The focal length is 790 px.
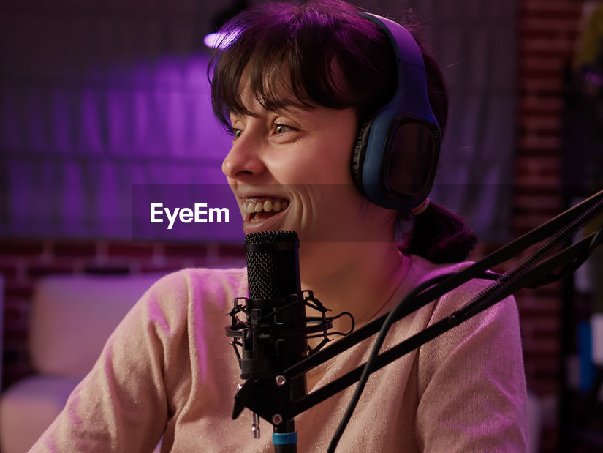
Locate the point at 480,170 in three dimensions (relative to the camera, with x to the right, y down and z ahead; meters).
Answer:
(0.86, -0.27, 3.86)

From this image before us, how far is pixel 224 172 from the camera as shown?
0.84m

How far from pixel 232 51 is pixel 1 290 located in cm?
298

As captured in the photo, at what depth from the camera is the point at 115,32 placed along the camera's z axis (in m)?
3.65

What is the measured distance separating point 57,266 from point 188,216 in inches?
126

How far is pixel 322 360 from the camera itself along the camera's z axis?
630 millimetres

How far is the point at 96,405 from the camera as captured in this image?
978 mm

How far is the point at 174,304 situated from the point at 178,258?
2.75 m

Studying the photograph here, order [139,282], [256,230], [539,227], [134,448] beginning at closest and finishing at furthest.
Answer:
[539,227] < [256,230] < [134,448] < [139,282]

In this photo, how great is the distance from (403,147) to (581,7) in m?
3.49

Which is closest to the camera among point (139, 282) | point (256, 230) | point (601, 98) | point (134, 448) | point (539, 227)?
point (539, 227)

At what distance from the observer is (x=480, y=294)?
23.8 inches

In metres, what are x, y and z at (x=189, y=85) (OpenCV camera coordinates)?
(-0.52, -0.66, 3.68)

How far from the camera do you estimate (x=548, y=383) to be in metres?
3.91

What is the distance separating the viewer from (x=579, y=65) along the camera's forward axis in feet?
12.0

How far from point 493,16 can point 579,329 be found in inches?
59.6

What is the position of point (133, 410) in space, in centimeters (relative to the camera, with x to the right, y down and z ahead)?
(-21, 23, 99)

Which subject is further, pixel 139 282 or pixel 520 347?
pixel 139 282

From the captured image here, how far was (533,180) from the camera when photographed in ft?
12.8

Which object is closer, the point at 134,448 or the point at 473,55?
the point at 134,448

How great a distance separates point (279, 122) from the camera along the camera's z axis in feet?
2.87

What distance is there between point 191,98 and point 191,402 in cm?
284

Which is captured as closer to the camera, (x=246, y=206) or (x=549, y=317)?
(x=246, y=206)
